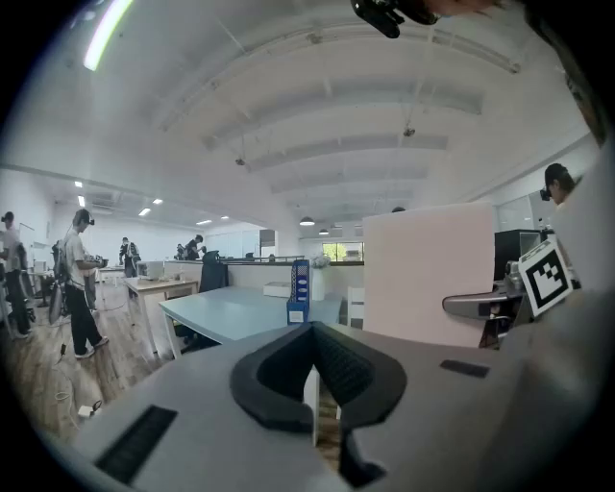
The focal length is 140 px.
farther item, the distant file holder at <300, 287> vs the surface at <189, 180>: the surface at <189, 180>
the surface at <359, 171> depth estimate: 13 feet
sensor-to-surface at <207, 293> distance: 4 feet
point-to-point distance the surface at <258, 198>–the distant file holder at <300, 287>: 15 feet
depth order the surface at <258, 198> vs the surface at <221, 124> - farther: the surface at <258, 198>
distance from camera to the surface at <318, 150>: 11 feet
